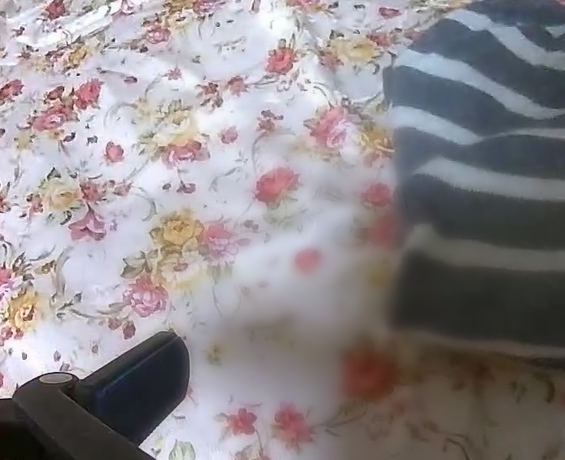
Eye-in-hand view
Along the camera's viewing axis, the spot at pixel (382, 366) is 21.4 cm out.
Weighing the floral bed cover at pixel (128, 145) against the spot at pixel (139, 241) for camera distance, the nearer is the spot at pixel (139, 241).
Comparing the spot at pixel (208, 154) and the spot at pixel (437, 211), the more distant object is the spot at pixel (208, 154).
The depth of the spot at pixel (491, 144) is 22.8 cm.
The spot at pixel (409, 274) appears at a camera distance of 18.1 cm.
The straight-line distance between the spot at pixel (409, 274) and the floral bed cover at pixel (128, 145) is 22.3 cm.
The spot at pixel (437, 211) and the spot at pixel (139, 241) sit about 15.7 cm from each other.
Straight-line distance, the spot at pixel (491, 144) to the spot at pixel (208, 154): 16.4 cm.
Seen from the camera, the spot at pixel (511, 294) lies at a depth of 17.4 cm.
